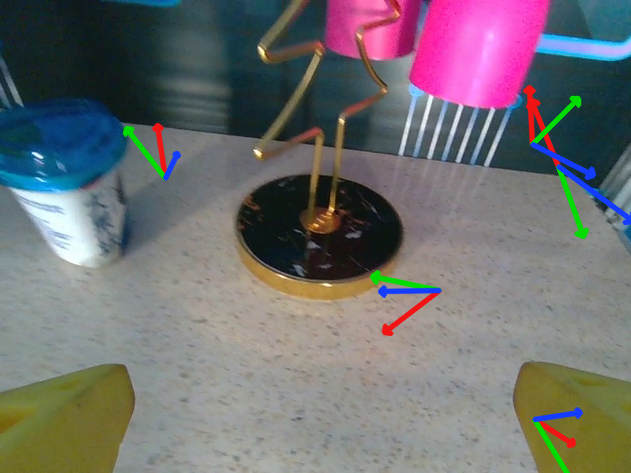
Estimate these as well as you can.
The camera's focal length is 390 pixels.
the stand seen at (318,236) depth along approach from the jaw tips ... 238 mm
